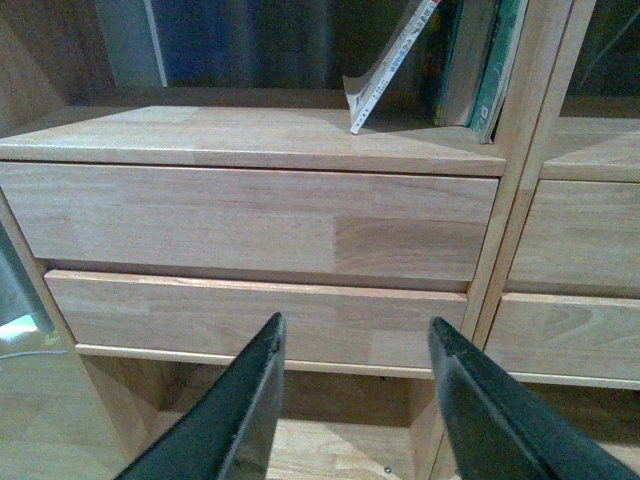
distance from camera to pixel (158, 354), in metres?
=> 0.595 metres
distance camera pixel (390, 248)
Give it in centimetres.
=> 45.5 centimetres
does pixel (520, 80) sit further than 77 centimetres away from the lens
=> no
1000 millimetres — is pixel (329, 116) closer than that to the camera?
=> yes
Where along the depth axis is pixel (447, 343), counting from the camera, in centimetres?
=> 8.8 centimetres
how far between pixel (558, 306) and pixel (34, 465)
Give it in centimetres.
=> 108.1 centimetres
